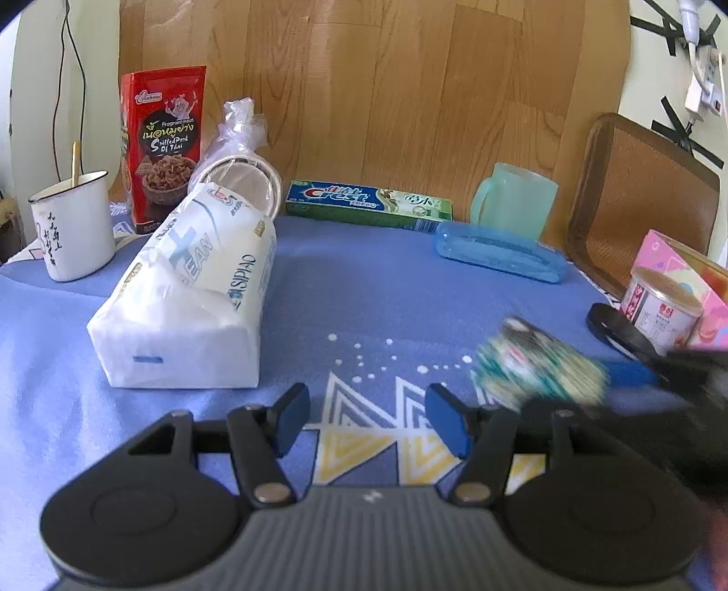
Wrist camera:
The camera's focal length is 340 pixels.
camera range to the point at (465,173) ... 0.424 m.
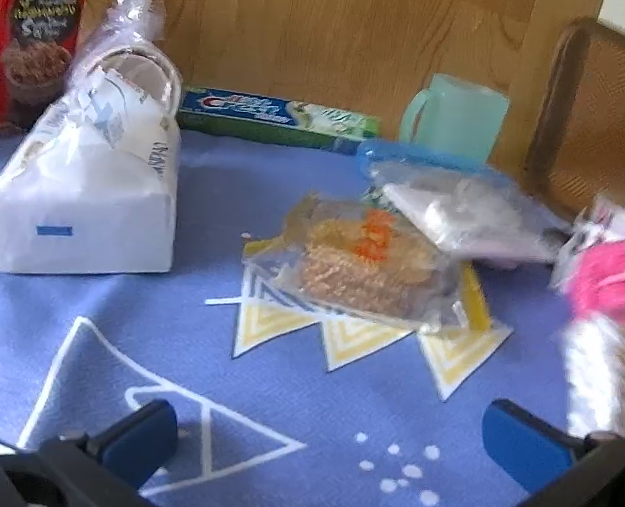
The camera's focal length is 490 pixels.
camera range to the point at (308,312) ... 0.219 m.
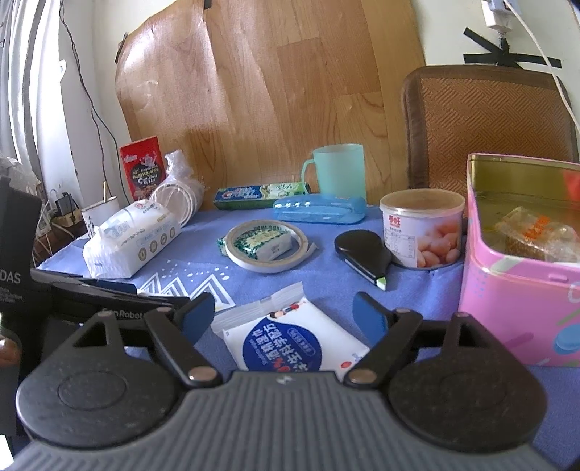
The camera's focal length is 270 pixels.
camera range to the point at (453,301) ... 0.169 m.
